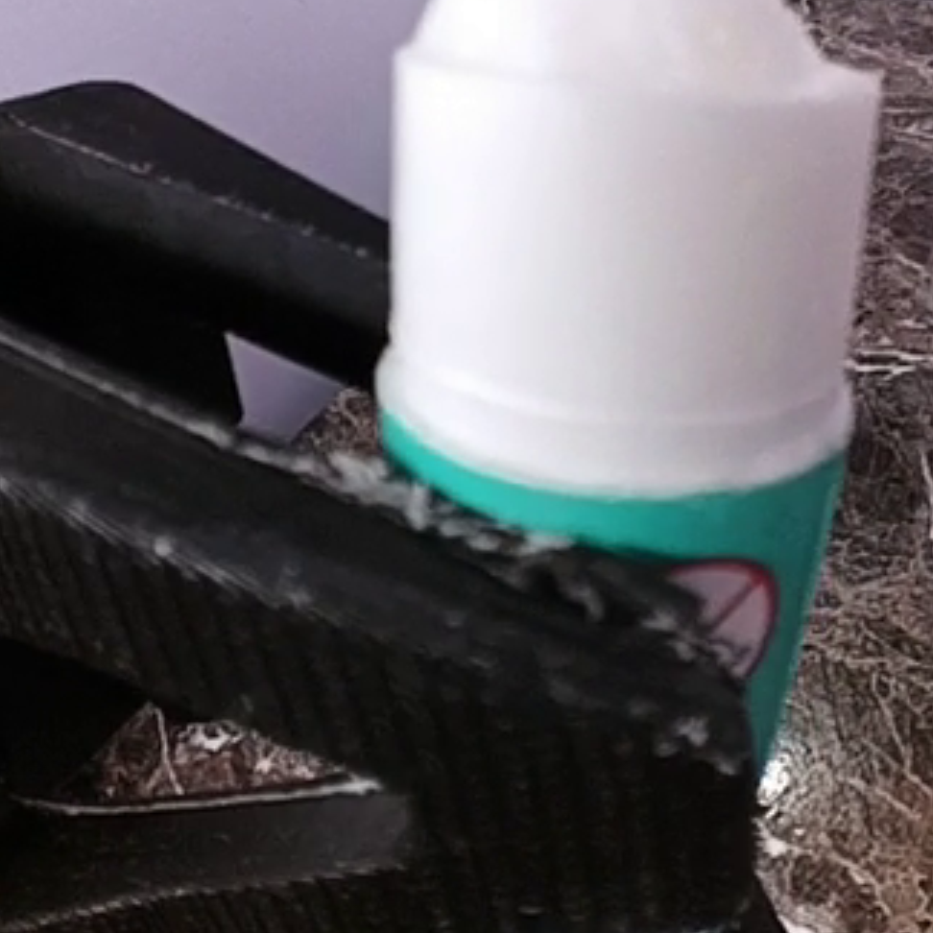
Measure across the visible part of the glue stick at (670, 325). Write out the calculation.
Actual size ≈ 2.0 cm
Endpoints: (392, 301), (845, 340)
Apparent size = sqrt((845 - 392)^2 + (340 - 301)^2) = 455 px
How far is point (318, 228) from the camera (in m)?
0.071
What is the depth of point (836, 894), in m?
0.291
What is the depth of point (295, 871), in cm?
4.7
